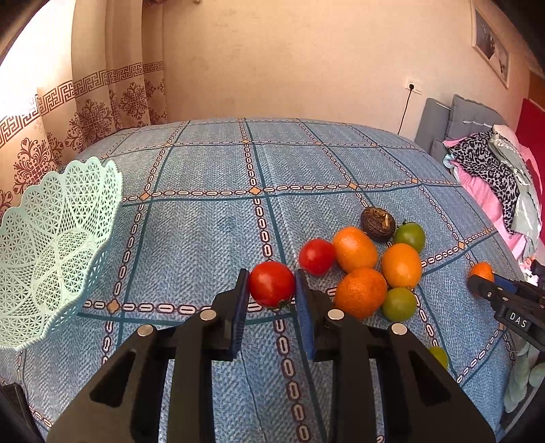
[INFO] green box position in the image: No green box visible
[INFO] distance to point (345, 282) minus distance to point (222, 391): 4 cm
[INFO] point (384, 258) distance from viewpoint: 16 cm
